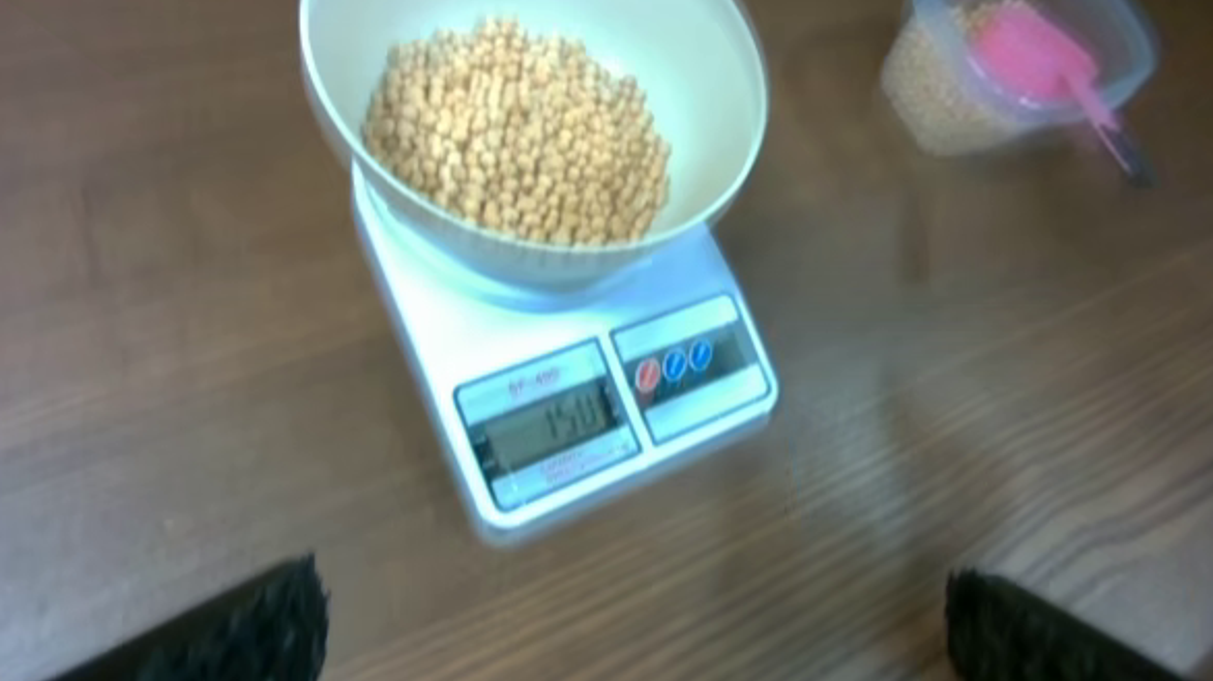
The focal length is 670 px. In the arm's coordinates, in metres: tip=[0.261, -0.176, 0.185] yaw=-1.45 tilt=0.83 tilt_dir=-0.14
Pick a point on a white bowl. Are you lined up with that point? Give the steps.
White bowl: at (667, 34)
Going straight down, the gripper lands at: (516, 599)
Offset right in the image ≈ 0.041 m
Offset up in the image ≈ 0.235 m
Image right, in the arm's axes = (cos(yaw), sin(yaw)) = (cos(-1.45), sin(-1.45)) = (0.121, -0.993)
Image up, in the arm's axes = (-sin(yaw), cos(yaw)) = (0.993, 0.121)
Move = offset right · image right + offset up · image up = 0.041 · (0.121, -0.993) + 0.235 · (0.993, 0.121) = (0.238, -0.012) m
New position = tip + move = (0.261, -0.176) + (0.238, -0.012) = (0.499, -0.188) m
Length of the move = √(0.238² + (-0.012)²) = 0.238 m
Lined up (within 0.02 m)? 0.238 ≥ 0.02, so no
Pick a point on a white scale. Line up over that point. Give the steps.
White scale: at (599, 383)
Going straight down, the gripper lands at: (516, 599)
Offset right in the image ≈ 0.027 m
Offset up in the image ≈ 0.089 m
Image right, in the arm's axes = (cos(yaw), sin(yaw)) = (cos(-1.45), sin(-1.45)) = (0.121, -0.993)
Image up, in the arm's axes = (-sin(yaw), cos(yaw)) = (0.993, 0.121)
Move = offset right · image right + offset up · image up = 0.027 · (0.121, -0.993) + 0.089 · (0.993, 0.121) = (0.092, -0.016) m
New position = tip + move = (0.261, -0.176) + (0.092, -0.016) = (0.353, -0.192) m
Length of the move = √(0.092² + (-0.016)²) = 0.093 m
Lined up before moving (within 0.02 m)? 0.093 ≥ 0.02, so no
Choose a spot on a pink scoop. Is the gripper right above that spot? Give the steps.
Pink scoop: at (1031, 58)
Going straight down, the gripper lands at: (516, 599)
Offset right in the image ≈ 0.265 m
Offset up in the image ≈ 0.297 m
Image right, in the arm's axes = (cos(yaw), sin(yaw)) = (cos(-1.45), sin(-1.45)) = (0.121, -0.993)
Image up, in the arm's axes = (-sin(yaw), cos(yaw)) = (0.993, 0.121)
Move = offset right · image right + offset up · image up = 0.265 · (0.121, -0.993) + 0.297 · (0.993, 0.121) = (0.327, -0.227) m
New position = tip + move = (0.261, -0.176) + (0.327, -0.227) = (0.588, -0.403) m
Length of the move = √(0.327² + (-0.227)²) = 0.398 m
Lined up (within 0.02 m)? 0.398 ≥ 0.02, so no
